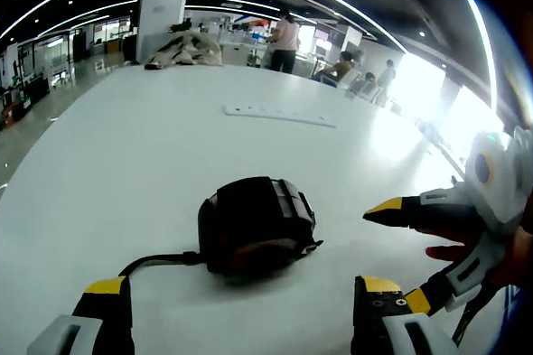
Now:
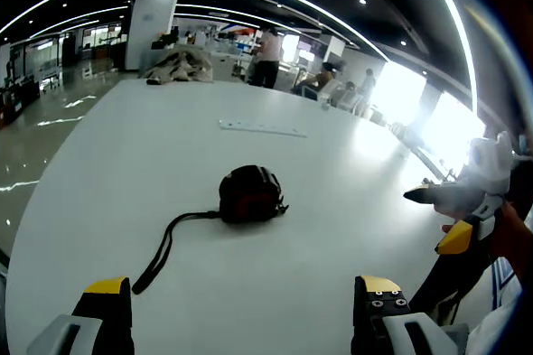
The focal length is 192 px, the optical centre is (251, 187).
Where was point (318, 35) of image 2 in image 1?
[334, 25]
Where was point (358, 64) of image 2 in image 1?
[377, 55]
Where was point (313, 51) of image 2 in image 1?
[330, 39]
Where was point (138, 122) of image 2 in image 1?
[119, 111]
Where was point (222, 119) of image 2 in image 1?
[228, 104]
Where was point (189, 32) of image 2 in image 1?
[202, 24]
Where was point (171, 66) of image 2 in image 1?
[174, 50]
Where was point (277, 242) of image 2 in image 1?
[301, 305]
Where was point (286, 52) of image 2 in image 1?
[303, 44]
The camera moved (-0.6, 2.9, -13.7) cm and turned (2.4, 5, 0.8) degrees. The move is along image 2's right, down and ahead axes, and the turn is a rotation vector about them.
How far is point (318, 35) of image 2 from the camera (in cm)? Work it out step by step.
In image 1: (334, 25)
Lens distortion: too large to triangulate
Depth ≈ 498.5 cm
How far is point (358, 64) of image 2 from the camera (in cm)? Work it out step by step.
In image 1: (377, 55)
Lens distortion: too large to triangulate
Depth ≈ 456.1 cm
